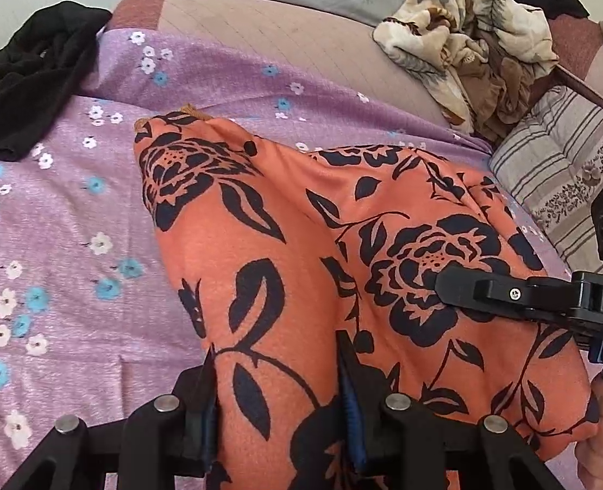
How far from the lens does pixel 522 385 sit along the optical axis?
124mm

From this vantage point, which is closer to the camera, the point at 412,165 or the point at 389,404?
the point at 389,404

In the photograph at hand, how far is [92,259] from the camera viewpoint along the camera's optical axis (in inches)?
9.69

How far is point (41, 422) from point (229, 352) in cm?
17.5

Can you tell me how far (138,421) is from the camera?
0.06 metres

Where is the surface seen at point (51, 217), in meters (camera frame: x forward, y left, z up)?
(0.262, 0.246, 0.030)

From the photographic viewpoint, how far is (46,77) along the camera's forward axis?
33.7cm

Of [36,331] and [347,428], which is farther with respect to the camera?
[36,331]

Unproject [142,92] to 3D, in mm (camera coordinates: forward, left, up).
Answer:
(445, 248, 244)

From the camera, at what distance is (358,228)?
0.19 metres

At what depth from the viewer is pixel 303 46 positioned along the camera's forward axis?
50.3 cm

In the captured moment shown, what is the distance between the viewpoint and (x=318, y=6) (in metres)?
0.56

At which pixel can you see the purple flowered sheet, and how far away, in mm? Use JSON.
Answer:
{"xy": [7, 261], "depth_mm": 209}

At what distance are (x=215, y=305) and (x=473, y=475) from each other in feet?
0.28

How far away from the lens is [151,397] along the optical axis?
0.613 ft

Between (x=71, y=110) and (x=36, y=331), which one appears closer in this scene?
(x=36, y=331)

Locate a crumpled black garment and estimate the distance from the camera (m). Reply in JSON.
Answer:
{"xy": [24, 76], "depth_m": 0.309}

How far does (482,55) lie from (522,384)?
2.542 feet

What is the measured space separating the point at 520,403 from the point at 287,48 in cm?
56.3

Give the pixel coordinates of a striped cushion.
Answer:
[567, 169]
